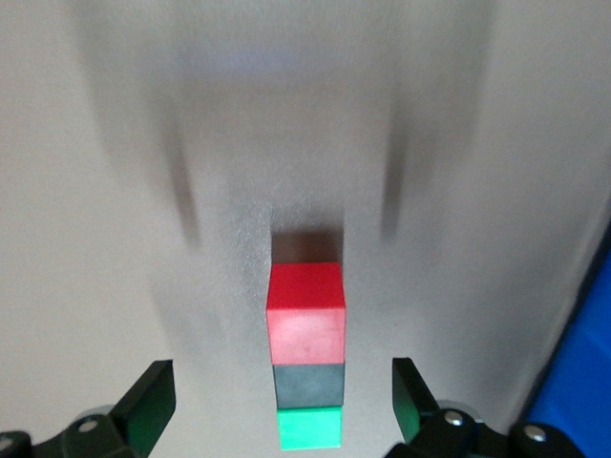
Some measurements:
To get the tool pointing straight at the green cube at (306, 428), which way do I go and by how much?
(A) right: 11 millimeters / down: 51 millimeters (B) right: 11 millimeters / up: 51 millimeters
A
What's the approach distance from the fingertips to the green cube at (306, 428)?
(A) 8 millimeters (B) 18 millimeters (C) 28 millimeters (D) 12 millimeters
C
